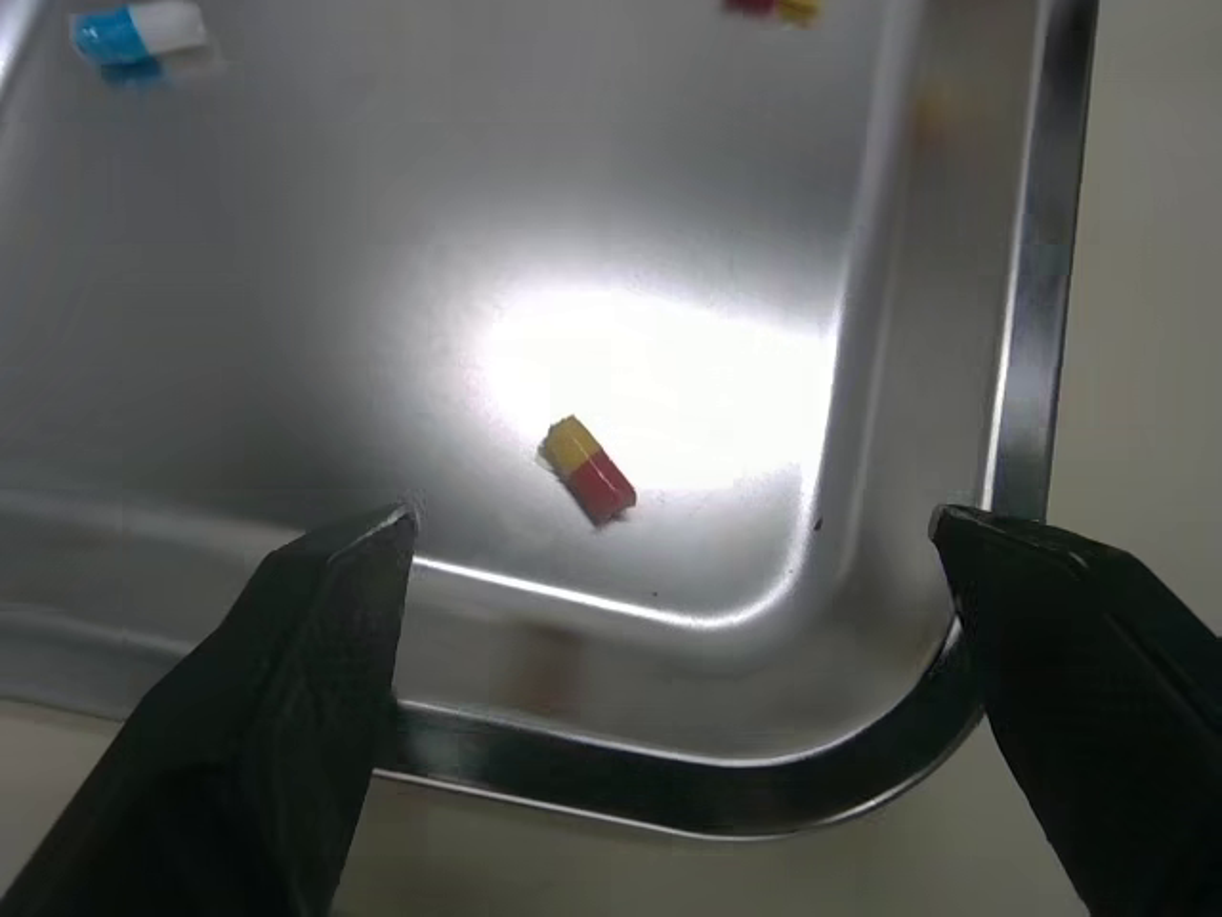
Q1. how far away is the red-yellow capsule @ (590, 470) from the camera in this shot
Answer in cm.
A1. Roughly 12.5 centimetres from the viewpoint.

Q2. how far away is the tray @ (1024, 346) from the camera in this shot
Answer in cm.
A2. Roughly 11.5 centimetres from the viewpoint.

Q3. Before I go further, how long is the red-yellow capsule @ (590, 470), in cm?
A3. It's about 2.0 centimetres long.

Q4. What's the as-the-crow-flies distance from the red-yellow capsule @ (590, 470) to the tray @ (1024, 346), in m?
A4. Roughly 0.070 metres.

